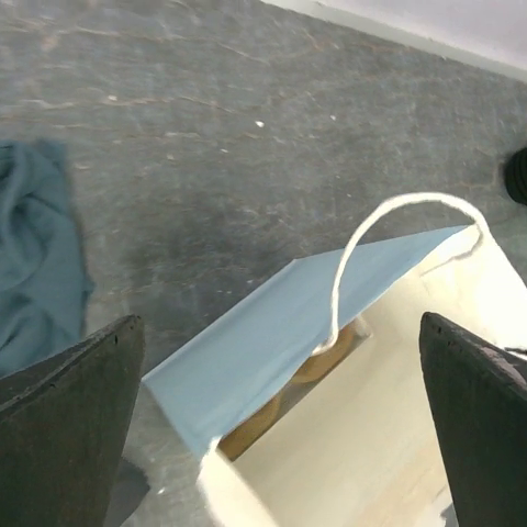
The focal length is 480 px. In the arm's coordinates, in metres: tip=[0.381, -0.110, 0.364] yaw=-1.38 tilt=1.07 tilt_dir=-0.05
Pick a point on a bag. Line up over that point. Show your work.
Bag: pixel (342, 467)
Going straight down, the gripper lands at: (141, 329)
Offset right in the image: about 0.132 m
Offset up in the image: about -0.106 m
Image right, in the arm's axes = (cos(yaw), sin(yaw)) = (cos(-1.38), sin(-1.38)) = (0.190, -0.982)
Image up, in the arm's axes = (-sin(yaw), cos(yaw)) = (0.982, 0.190)
Move = offset right * image right + offset up * image up = 0.132 * (0.190, -0.982) + (-0.106) * (0.982, 0.190) = (-0.079, -0.150) m
Target = tip + move = (0.381, -0.110) + (-0.079, -0.150) = (0.302, -0.260) m
Distance to move = sqrt((-0.079)^2 + (-0.150)^2) = 0.170 m
Lined up to begin with (within 0.02 m)? 0.170 >= 0.02, so no
